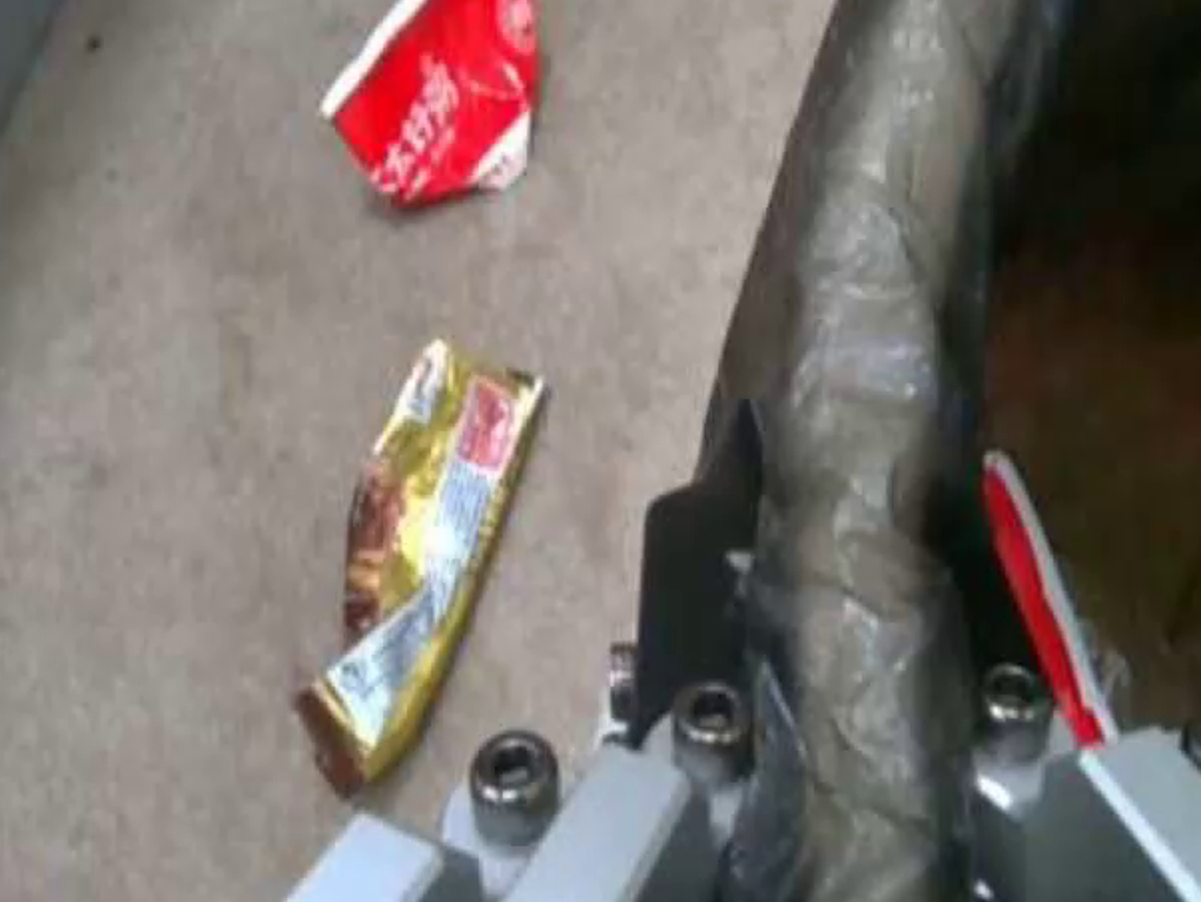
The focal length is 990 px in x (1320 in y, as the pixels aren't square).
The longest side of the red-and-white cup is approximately 15.1 centimeters.
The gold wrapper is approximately 6.4 centimeters in width.
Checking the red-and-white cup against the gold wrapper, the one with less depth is the gold wrapper.
